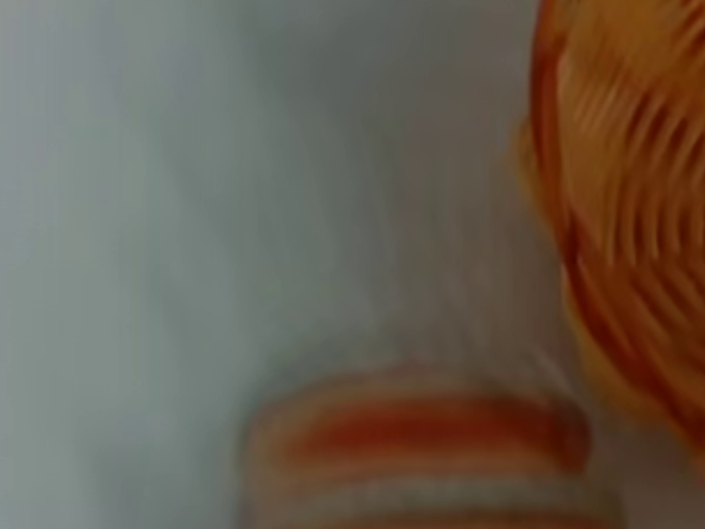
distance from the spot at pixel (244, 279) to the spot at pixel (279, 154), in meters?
That's roughly 0.025 meters.
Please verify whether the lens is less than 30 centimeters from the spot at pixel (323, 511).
Yes
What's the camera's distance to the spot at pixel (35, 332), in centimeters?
About 22.8 centimeters from the camera.
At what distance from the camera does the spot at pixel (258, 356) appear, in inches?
Approximately 9.3 inches.
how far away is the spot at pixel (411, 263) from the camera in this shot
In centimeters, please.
The spot at pixel (411, 263) sits about 25.0 centimeters away.
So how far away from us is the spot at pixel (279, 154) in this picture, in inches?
That's 9.9 inches.
